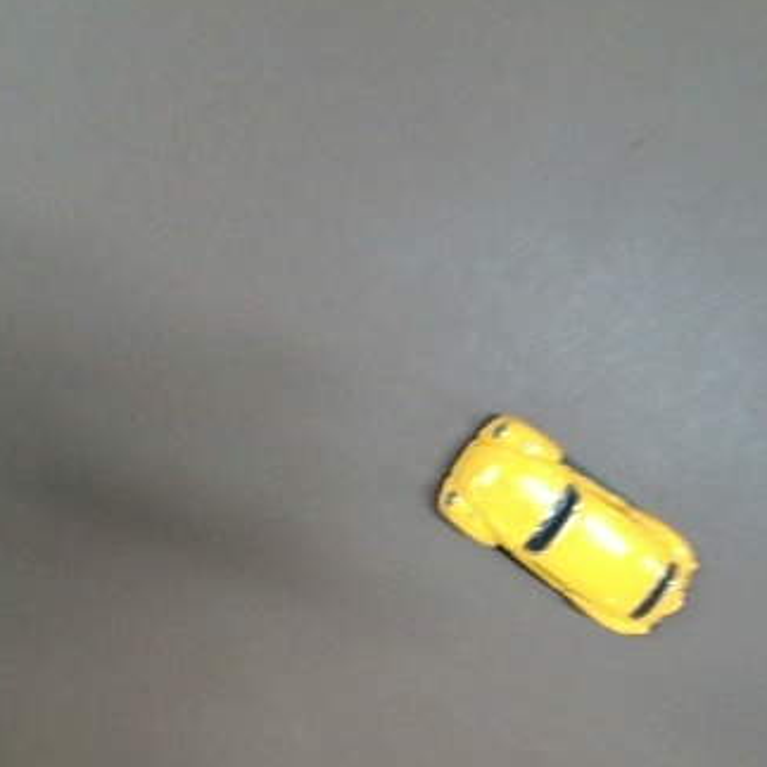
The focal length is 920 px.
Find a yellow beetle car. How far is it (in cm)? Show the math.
Pixel: (516, 497)
Opposite edges: (459, 453), (682, 603)
Size in the image = √((682 − 459)² + (603 − 453)²) = 269 px
True size ≈ 10.3 cm
Depth = focal length × true size / size in the image = 920 × 10.3 / 269 = 35.2 cm
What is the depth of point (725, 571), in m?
0.37
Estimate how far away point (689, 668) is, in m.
0.38
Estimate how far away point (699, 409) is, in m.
0.36
